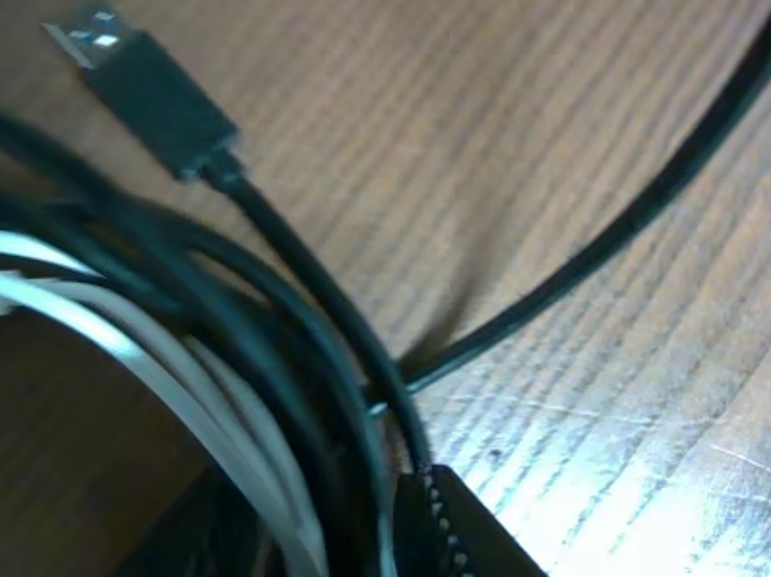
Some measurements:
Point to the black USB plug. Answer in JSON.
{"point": [142, 86]}
